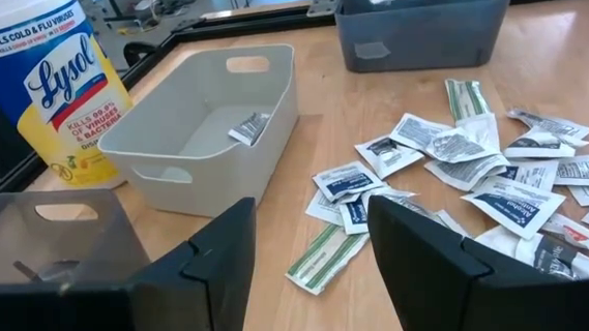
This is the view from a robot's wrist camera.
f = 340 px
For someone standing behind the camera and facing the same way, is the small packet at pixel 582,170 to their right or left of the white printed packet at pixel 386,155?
Right.
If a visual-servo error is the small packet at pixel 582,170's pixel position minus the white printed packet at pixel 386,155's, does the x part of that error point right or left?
Right.
